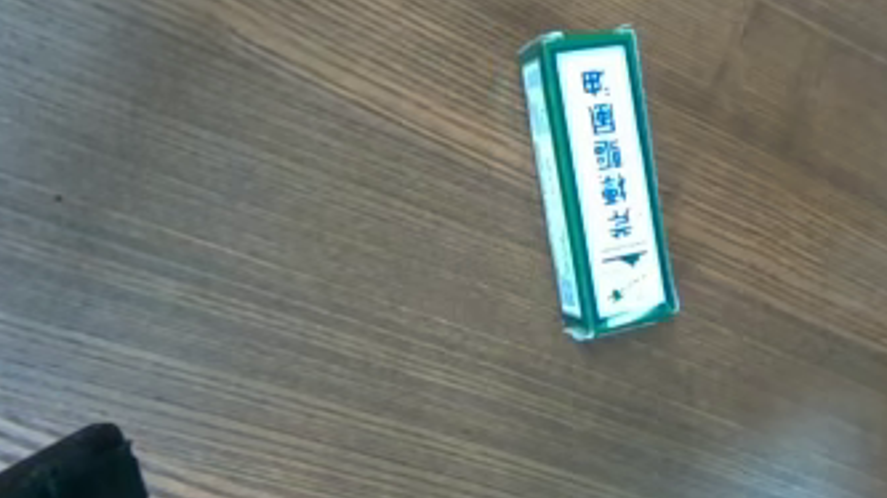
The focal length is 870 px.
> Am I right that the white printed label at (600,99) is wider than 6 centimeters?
No.
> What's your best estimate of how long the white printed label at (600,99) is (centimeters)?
8.4 centimeters.
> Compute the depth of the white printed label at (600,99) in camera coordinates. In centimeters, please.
27.2 centimeters.
